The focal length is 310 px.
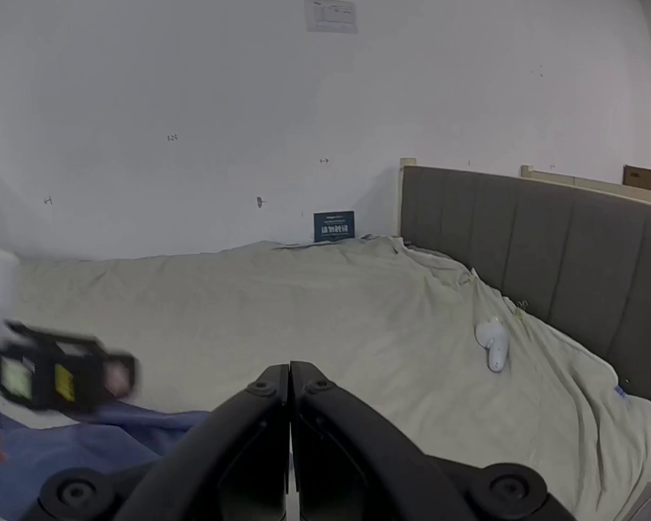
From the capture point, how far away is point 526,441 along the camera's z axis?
1.079ft

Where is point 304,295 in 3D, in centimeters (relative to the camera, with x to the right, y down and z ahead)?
(-5.1, 8.7, 76.5)

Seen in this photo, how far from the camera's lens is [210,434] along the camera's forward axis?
0.06 metres

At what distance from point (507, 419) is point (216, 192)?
1159mm

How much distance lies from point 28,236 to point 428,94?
1.99 meters

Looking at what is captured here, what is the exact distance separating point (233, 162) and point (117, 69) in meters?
0.65

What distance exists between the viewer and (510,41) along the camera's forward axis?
1207 mm

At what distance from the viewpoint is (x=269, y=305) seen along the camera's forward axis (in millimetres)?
718

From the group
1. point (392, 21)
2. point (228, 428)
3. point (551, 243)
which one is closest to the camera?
point (228, 428)

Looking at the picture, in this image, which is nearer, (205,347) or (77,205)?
(205,347)

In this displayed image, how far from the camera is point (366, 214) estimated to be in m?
1.31

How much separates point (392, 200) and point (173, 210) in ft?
3.07

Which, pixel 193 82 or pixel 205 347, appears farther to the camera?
pixel 193 82

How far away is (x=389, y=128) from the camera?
1219mm

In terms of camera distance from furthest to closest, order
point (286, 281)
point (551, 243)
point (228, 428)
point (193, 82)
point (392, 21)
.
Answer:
point (392, 21), point (193, 82), point (286, 281), point (551, 243), point (228, 428)

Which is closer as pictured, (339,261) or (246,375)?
(246,375)

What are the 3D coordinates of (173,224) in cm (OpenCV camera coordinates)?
(-61.7, -13.9, 113.2)

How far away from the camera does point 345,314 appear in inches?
26.45

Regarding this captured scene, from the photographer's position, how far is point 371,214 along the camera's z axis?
1322mm

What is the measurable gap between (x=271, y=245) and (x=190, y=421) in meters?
0.86

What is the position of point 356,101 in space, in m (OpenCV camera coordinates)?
(0.139, -0.655, 1.150)

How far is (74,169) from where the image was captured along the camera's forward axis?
94.8 cm

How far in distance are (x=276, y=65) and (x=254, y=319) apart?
3.189 ft
